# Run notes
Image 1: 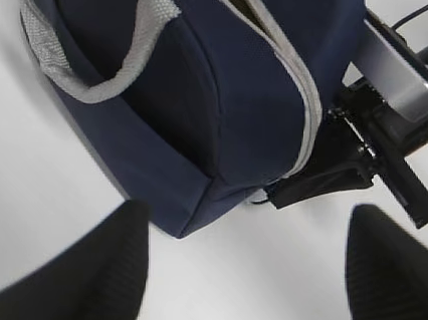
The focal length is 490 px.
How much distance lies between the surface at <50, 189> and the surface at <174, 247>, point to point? 9.8 centimetres
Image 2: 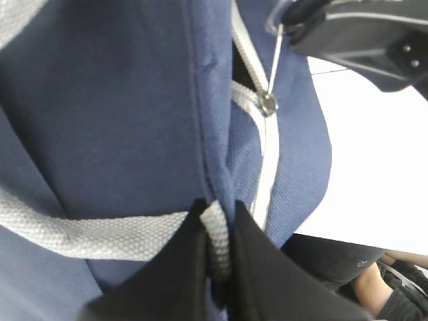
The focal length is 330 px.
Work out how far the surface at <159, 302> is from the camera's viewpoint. 5.9 centimetres
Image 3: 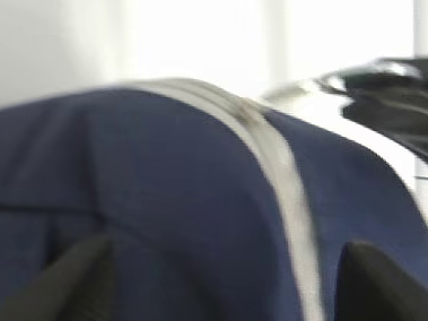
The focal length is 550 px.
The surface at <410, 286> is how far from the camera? 9.7 centimetres
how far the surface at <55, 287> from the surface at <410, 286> 6.0 centimetres
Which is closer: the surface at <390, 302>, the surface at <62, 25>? the surface at <390, 302>
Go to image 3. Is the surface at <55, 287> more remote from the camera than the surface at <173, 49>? no
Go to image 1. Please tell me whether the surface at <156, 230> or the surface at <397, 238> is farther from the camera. the surface at <156, 230>
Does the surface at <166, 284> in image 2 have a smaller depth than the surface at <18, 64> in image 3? yes
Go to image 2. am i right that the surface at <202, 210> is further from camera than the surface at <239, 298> yes
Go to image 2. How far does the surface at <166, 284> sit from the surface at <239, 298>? 2.2 centimetres
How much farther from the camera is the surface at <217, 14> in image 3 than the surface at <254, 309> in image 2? 28.6 centimetres
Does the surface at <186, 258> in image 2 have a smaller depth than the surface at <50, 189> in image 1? yes
